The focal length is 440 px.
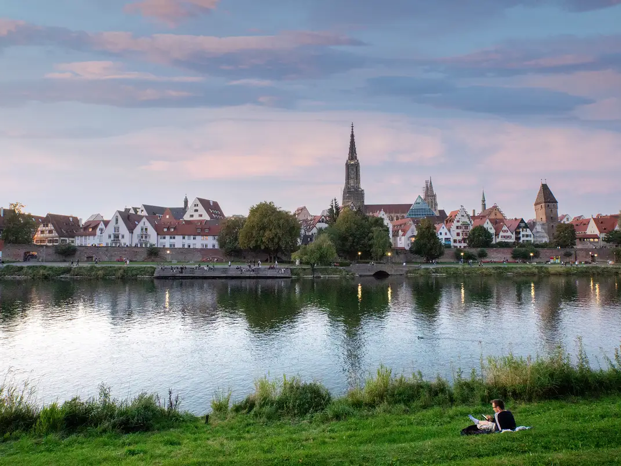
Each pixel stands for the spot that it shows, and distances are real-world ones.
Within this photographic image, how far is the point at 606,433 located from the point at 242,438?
797 cm

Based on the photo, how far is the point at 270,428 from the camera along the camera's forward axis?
38.6 feet

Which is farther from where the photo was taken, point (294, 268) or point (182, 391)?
point (294, 268)

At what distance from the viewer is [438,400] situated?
13576 millimetres

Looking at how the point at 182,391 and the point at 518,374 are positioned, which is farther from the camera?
the point at 182,391

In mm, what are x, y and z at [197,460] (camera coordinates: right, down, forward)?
(-2247, 4503, 8783)

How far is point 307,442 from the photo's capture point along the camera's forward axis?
997cm

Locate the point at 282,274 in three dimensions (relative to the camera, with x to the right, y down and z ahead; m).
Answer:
(-4.46, 6.58, 70.69)

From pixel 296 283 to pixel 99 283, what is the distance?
88.2ft

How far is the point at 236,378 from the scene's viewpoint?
62.1 ft

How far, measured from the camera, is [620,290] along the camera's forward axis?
50.1 metres

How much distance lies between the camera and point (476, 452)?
27.7 ft

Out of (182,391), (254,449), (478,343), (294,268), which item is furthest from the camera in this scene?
(294,268)

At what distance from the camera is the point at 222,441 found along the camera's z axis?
411 inches

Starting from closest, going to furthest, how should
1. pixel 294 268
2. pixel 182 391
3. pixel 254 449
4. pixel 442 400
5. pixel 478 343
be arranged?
1. pixel 254 449
2. pixel 442 400
3. pixel 182 391
4. pixel 478 343
5. pixel 294 268

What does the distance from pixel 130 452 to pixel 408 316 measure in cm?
2805

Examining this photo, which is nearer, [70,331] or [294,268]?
[70,331]

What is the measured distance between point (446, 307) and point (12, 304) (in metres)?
39.4

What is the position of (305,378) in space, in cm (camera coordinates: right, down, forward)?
(-20, 614, 1865)

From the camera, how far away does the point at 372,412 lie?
1267 centimetres

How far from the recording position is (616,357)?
15220 millimetres

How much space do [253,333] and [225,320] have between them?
563cm

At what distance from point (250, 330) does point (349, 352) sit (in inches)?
336
